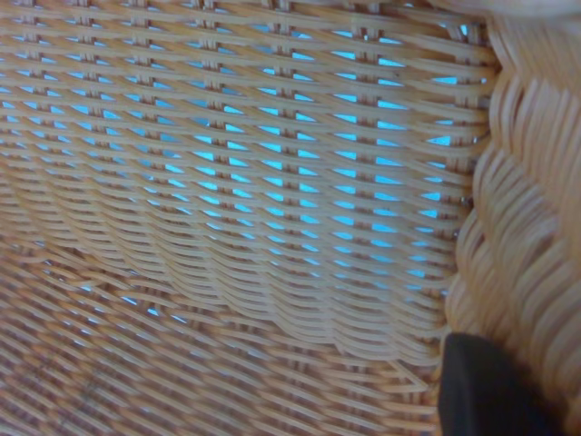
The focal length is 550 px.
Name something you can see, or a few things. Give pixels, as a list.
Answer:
- brown basket [236, 182]

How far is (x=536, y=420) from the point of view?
0.089m

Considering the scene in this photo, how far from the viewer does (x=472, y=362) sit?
0.107 m
